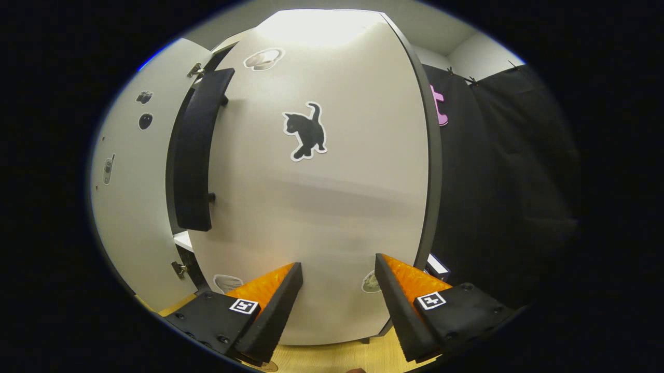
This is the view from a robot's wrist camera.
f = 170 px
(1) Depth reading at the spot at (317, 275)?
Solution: Looking through the camera, the spot at (317, 275) is about 15.7 centimeters away.
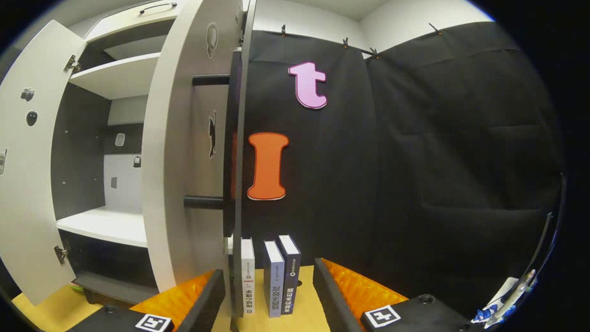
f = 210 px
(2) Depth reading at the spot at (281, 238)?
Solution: Looking through the camera, the spot at (281, 238) is about 60.8 centimeters away.
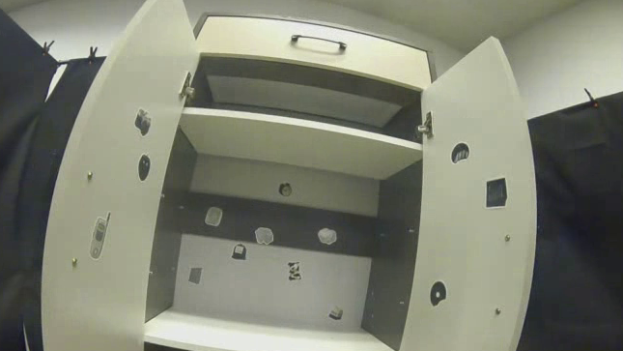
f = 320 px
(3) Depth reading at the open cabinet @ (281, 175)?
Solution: Looking through the camera, the open cabinet @ (281, 175) is about 80.6 centimeters away.
